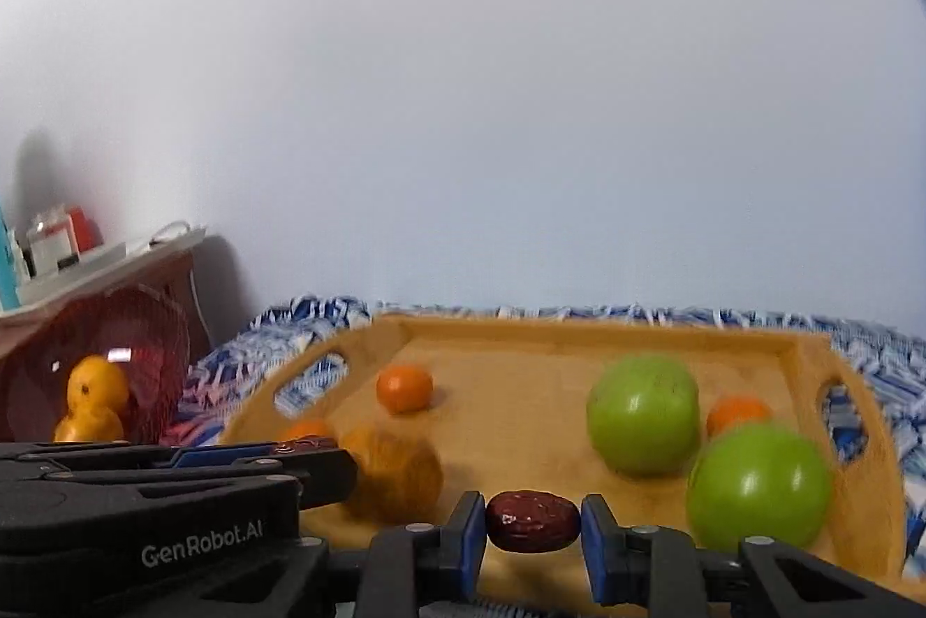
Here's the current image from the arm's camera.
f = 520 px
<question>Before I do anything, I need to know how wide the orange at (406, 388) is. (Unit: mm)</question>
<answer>37</answer>
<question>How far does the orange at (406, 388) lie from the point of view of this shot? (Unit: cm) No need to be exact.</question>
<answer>31</answer>
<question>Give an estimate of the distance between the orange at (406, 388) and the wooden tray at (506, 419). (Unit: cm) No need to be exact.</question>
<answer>6</answer>
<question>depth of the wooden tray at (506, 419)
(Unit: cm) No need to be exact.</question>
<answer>31</answer>
